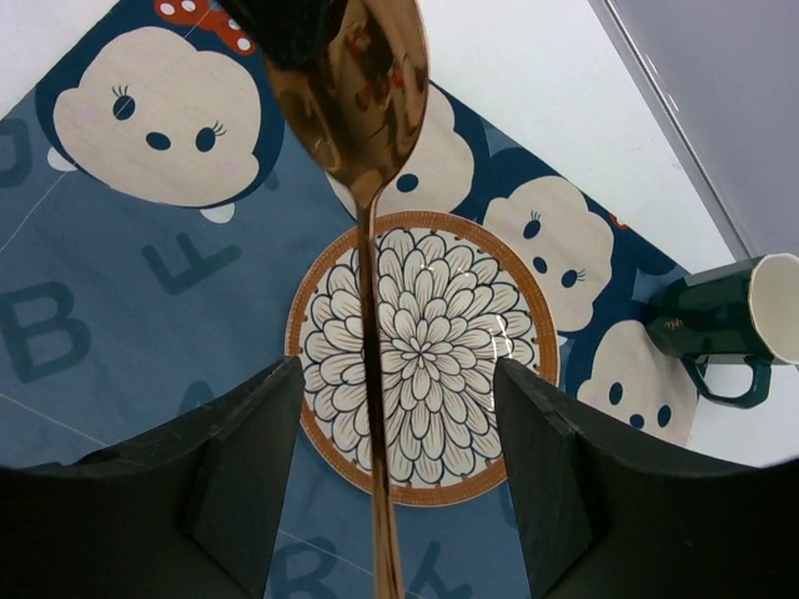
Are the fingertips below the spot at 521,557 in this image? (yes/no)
No
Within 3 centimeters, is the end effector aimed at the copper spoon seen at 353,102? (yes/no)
No
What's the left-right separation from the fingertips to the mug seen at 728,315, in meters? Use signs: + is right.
+0.248
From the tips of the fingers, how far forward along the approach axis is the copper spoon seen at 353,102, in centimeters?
2.9
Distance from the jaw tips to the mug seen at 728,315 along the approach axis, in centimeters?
14.8
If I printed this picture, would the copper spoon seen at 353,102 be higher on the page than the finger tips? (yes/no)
Yes
